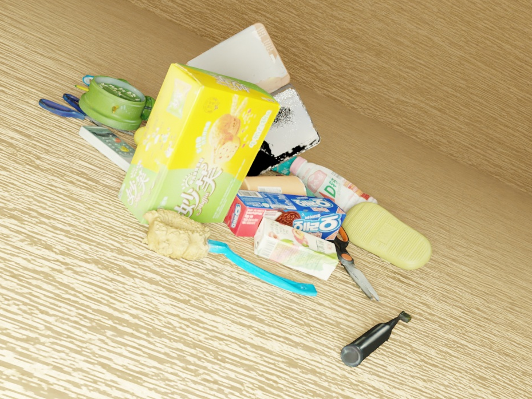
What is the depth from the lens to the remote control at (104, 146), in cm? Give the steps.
Opposite edges: (81, 126), (129, 164)
Real size across the view ≈ 10.0 cm
Size in pixels = sqrt((129 - 81)^2 + (164 - 126)^2) = 61 px
Focal length ≈ 530 px
Depth = focal length * real size / size in pixels = 530 * 10.0 / 61 = 86.9 cm
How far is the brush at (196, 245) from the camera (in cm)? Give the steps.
Opposite edges: (147, 232), (315, 288)
Real size across the view ≈ 23.2 cm
Size in pixels = sqrt((315 - 147)^2 + (288 - 232)^2) = 177 px
Depth = focal length * real size / size in pixels = 530 * 23.2 / 177 = 69.5 cm
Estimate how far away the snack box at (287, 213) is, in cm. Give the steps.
Opposite edges: (227, 212), (344, 218)
Real size across the view ≈ 19.1 cm
Size in pixels = sqrt((344 - 227)^2 + (218 - 212)^2) = 117 px
Depth = focal length * real size / size in pixels = 530 * 19.1 / 117 = 86.5 cm
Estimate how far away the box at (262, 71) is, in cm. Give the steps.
Opposite edges: (223, 40), (288, 159)
Real size across the view ≈ 26.7 cm
Size in pixels = sqrt((288 - 223)^2 + (159 - 40)^2) = 136 px
Depth = focal length * real size / size in pixels = 530 * 26.7 / 136 = 104.1 cm
